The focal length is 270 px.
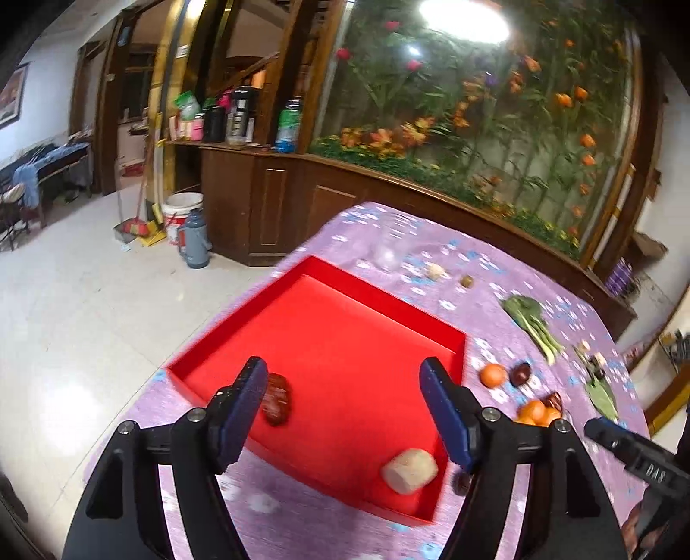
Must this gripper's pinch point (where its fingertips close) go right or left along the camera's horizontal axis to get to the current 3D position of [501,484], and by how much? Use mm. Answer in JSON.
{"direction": "right", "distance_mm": 39}

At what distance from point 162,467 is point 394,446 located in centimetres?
19.9

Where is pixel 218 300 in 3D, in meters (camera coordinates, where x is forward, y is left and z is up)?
(1.348, 0.691, -0.053)

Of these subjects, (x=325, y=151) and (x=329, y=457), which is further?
(x=325, y=151)

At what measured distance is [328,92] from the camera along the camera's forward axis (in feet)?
3.77

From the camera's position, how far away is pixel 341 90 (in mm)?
1131

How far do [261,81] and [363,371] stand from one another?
191.7 cm

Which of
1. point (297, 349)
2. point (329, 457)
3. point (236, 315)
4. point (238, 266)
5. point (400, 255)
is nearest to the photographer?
point (329, 457)

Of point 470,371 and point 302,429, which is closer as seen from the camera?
point 302,429

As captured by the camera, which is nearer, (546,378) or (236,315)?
(236,315)

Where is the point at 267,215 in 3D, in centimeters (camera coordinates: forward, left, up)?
(147.8, 45.3, 44.2)

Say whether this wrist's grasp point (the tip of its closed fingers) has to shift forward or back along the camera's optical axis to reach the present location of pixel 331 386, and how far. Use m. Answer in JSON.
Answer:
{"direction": "forward", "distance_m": 0.110}

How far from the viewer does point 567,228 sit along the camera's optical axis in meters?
1.10

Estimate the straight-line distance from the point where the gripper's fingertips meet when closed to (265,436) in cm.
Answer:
11.6

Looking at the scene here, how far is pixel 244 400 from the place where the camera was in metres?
0.08

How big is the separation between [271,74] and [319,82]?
297 millimetres

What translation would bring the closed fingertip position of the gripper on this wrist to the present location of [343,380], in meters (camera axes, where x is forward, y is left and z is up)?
(0.118, 0.000, -0.053)

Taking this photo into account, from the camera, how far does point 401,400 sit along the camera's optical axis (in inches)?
9.70

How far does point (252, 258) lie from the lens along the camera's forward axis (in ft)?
5.24

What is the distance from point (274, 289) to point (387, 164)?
47.49 inches

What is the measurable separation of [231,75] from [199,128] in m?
0.58

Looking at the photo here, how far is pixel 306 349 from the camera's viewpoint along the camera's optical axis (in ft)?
0.88

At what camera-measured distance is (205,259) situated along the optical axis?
59.21 inches

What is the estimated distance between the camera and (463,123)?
1.04 meters

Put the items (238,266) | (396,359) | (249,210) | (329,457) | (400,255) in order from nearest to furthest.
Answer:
(329,457), (396,359), (400,255), (249,210), (238,266)

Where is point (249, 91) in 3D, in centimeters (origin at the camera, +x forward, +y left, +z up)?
(125.8, 60.5, 127.2)

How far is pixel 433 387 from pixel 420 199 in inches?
51.66
